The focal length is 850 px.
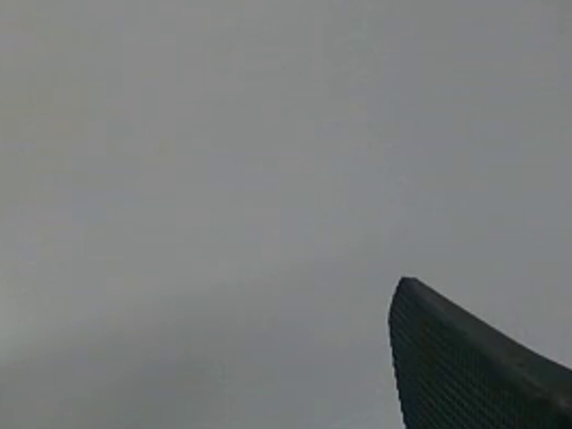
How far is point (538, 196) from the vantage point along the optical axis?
1.562 feet

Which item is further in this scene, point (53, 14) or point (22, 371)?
point (53, 14)

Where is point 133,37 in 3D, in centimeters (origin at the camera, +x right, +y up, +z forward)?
(-7.5, 8.6, 40.7)

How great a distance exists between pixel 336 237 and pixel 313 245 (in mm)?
14

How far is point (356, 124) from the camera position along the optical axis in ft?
1.453

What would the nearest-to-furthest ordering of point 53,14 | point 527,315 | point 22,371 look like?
1. point 22,371
2. point 53,14
3. point 527,315

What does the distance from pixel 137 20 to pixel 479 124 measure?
192mm

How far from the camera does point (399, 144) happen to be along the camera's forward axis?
0.450 m

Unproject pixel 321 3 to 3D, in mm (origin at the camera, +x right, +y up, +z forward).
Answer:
(18, 111, 452)

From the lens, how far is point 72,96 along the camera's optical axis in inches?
15.30

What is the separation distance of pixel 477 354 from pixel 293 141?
320mm

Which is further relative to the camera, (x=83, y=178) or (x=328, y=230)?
(x=328, y=230)

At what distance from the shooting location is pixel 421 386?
0.135m

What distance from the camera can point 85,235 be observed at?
0.377 metres

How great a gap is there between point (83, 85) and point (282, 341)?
0.152m

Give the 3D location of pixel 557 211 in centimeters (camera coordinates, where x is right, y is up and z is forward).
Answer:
(14.4, 0.2, 47.8)

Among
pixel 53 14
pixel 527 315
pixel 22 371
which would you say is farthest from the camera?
pixel 527 315

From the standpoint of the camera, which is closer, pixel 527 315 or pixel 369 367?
pixel 369 367

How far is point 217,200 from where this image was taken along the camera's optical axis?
0.405 meters

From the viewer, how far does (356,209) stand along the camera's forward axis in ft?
1.417

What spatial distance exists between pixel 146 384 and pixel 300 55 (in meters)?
0.184

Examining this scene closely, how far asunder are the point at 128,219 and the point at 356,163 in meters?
0.122

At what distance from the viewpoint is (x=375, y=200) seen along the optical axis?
0.438 meters
